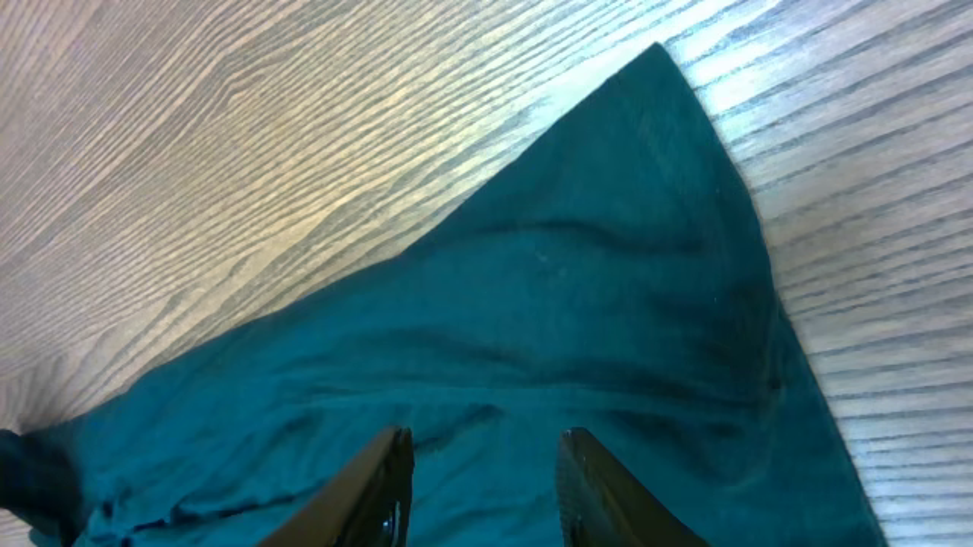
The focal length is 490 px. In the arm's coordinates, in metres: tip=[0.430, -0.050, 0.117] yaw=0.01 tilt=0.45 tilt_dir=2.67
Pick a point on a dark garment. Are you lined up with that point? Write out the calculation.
Dark garment: pixel (575, 310)
Spot straight below the gripper: (599, 297)
Gap right in the image ≈ -0.010 m
Gap up in the image ≈ -0.007 m
Image right, in the arm's axes = (cos(yaw), sin(yaw)) = (cos(0.01), sin(0.01)) = (1.000, 0.010)
Image up, in the arm's axes = (-sin(yaw), cos(yaw)) = (-0.010, 1.000)
Move = gap right × image right + gap up × image up = -0.010 × (1.000, 0.010) + (-0.007) × (-0.010, 1.000) = (-0.010, -0.007) m
Target = tip + move = (0.430, -0.050) + (-0.010, -0.007) = (0.420, -0.057) m
Distance to move = √((-0.010)² + (-0.007)²) = 0.012 m
Lined up (within 0.02 m)? 0.012 < 0.02, so yes
